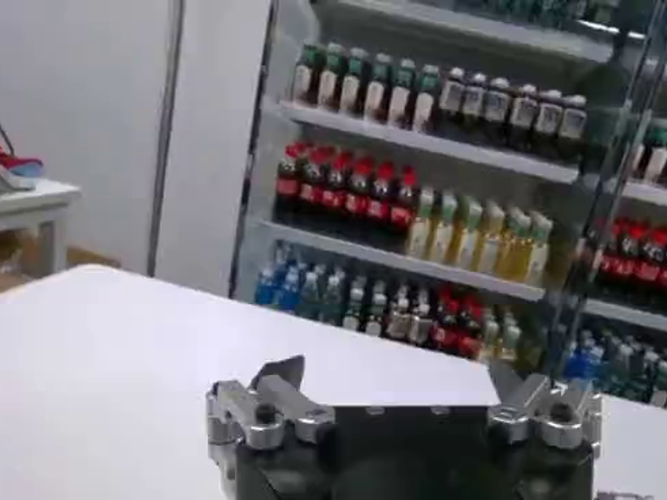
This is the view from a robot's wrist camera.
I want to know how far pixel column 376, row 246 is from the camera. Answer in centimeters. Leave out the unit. 136.7
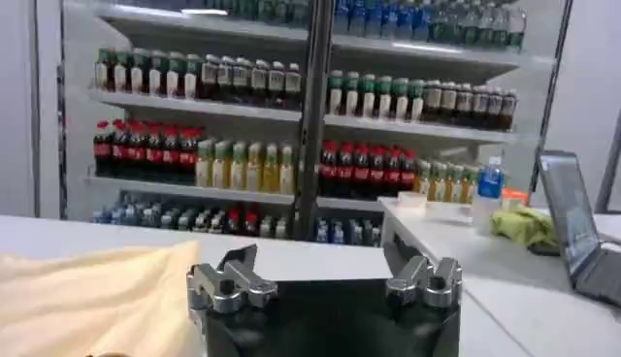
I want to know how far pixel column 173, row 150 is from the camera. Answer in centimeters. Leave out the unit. 138.1
